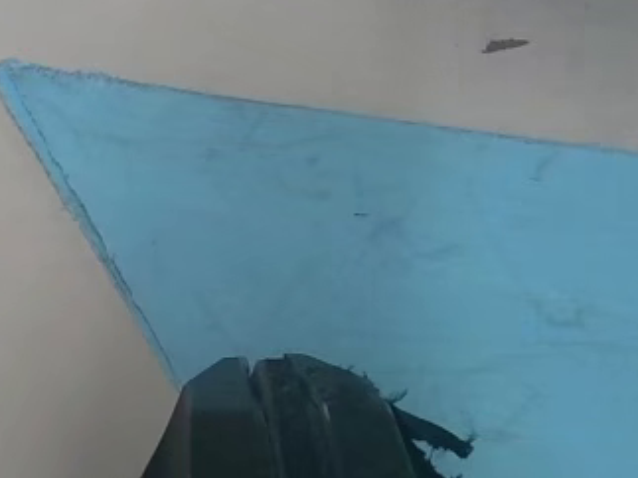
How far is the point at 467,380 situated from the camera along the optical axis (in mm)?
102

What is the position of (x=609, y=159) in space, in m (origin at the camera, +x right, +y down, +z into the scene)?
(0.041, -0.011, 0.120)

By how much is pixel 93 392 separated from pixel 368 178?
2.03 inches

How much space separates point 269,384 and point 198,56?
2.79 inches

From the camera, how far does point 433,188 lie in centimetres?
12.0

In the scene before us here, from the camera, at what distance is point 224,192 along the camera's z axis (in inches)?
4.59

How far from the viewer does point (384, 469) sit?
66mm

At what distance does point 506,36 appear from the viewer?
0.134m

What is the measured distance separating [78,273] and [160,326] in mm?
15

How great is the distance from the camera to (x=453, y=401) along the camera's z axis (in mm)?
100

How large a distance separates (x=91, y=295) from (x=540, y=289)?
6.1cm

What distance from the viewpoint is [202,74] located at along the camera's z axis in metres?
0.127

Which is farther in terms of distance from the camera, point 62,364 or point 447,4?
point 447,4

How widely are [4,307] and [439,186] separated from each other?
66mm

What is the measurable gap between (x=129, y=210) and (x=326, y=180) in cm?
3.0

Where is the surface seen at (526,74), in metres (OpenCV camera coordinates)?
(0.032, -0.025, 0.129)

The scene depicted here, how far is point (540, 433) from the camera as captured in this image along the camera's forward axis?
0.098 meters

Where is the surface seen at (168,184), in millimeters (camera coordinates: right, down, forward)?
(-23, -8, 117)

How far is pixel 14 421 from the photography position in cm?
9.4
